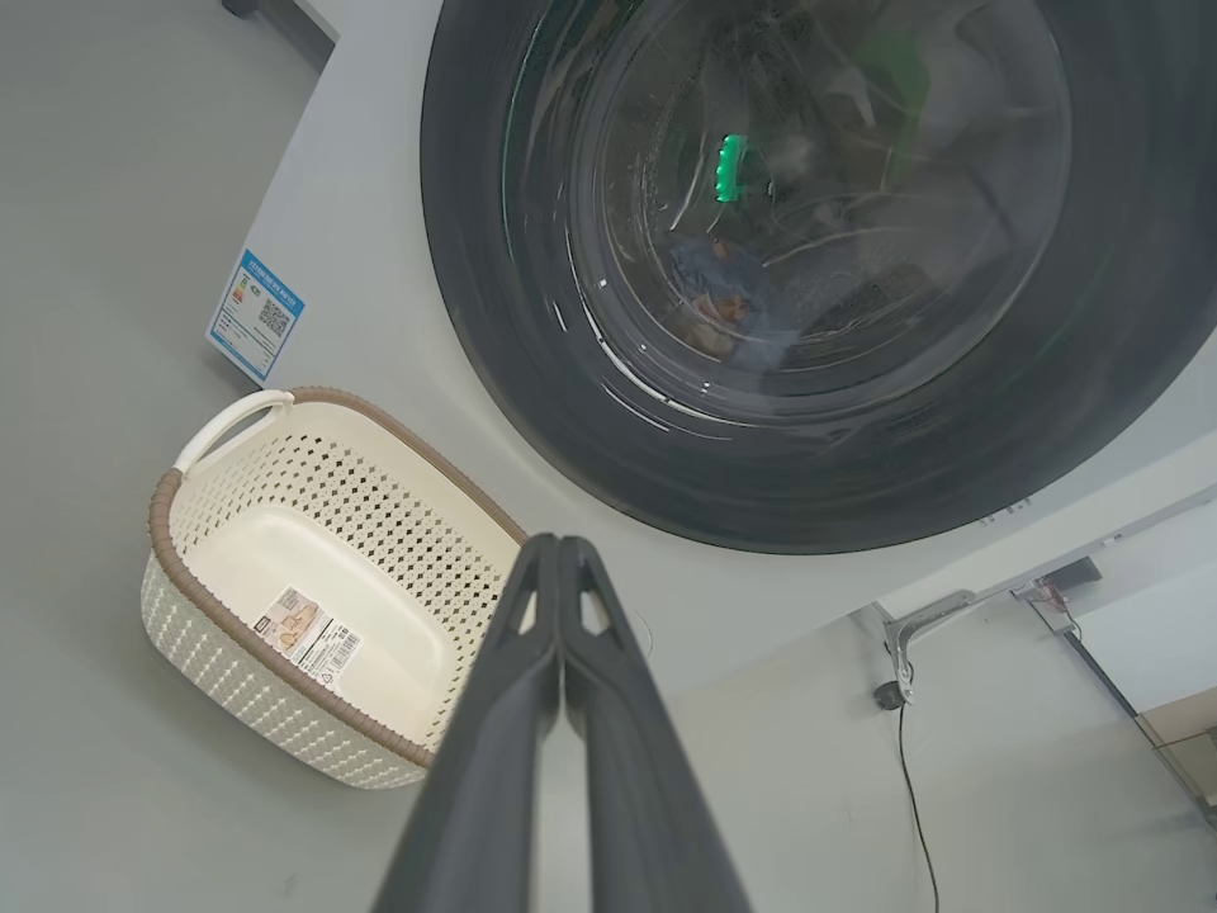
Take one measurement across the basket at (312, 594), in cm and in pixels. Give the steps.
Actual size ≈ 24.1 cm
Endpoints: (234, 715), (415, 436)
Size in the image = √((415 − 234)² + (715 − 436)²) = 333 px
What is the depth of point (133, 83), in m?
0.753
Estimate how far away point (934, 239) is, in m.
0.374
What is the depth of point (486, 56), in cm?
36.5
